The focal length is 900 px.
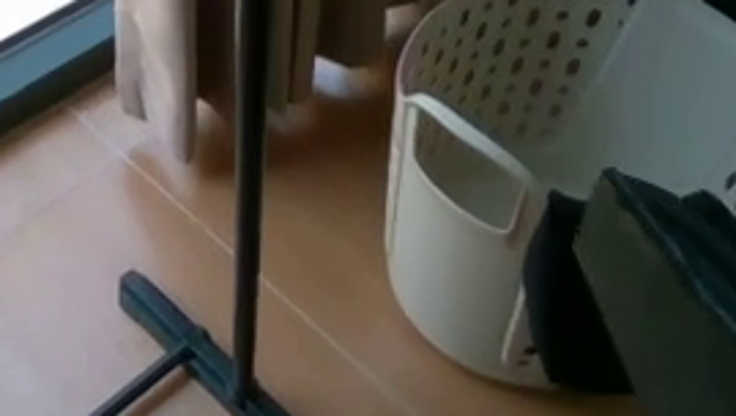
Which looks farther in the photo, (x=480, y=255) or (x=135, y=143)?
(x=135, y=143)

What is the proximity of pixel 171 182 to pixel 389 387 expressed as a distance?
15.70 inches

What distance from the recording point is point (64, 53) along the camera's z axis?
123.7 cm

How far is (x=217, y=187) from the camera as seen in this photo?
3.841 ft

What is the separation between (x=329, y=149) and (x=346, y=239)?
6.05 inches

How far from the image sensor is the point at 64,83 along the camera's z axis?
1.24 metres

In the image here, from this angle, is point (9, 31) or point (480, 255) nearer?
point (480, 255)

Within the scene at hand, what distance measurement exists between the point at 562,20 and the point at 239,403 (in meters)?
0.56

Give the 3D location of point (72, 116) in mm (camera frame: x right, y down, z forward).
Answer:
(-420, -133, 1221)

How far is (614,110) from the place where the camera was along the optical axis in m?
1.10

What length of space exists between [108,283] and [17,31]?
0.44 m

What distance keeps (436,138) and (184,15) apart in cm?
40.4

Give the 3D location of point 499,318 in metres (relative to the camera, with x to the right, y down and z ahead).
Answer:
(0.125, 0.110, 0.920)

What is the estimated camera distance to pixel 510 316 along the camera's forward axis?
2.980 feet

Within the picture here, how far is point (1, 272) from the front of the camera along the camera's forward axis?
1.04 m

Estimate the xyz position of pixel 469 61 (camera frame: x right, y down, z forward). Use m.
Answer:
(0.105, -0.161, 1.028)

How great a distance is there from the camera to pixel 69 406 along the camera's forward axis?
3.108ft

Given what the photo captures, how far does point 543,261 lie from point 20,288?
62.8 centimetres

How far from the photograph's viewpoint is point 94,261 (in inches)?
42.23

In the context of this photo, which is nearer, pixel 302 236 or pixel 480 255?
pixel 480 255

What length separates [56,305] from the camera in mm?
1025
